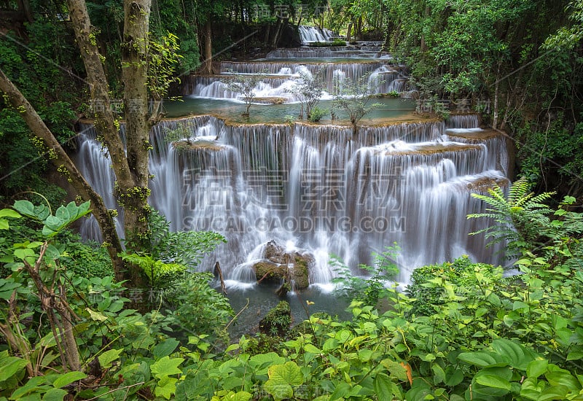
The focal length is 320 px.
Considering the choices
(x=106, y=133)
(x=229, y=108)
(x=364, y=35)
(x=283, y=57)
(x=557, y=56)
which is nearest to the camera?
(x=106, y=133)

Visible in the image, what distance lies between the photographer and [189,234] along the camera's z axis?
3795mm

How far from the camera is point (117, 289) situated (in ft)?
6.98

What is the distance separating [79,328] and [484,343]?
1958 millimetres

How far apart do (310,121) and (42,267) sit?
8029 mm

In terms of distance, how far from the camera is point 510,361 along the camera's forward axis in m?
1.07

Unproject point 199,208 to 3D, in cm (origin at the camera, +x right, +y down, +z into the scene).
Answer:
(-248, 21, 855)

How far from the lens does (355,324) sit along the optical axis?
7.50 feet

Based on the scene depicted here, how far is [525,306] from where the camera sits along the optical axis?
57.6 inches

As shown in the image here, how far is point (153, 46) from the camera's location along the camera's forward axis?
3.41 metres

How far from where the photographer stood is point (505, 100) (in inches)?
349

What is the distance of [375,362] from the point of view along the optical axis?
1473 mm

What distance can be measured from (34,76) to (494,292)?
441 inches

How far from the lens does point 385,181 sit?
7910mm

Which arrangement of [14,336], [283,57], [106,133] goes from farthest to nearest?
[283,57] → [106,133] → [14,336]

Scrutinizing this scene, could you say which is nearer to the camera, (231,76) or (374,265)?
(374,265)

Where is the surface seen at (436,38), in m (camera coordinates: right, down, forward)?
(3.80, -4.24, 8.30)

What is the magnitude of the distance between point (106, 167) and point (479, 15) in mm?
10027

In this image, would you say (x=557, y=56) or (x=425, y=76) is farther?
(x=425, y=76)

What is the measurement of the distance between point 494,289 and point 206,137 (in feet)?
27.1

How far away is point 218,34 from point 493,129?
48.2 feet

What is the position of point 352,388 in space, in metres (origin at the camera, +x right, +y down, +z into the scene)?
(0.23, 0.71, 1.20)

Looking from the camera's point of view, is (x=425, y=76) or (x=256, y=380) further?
(x=425, y=76)
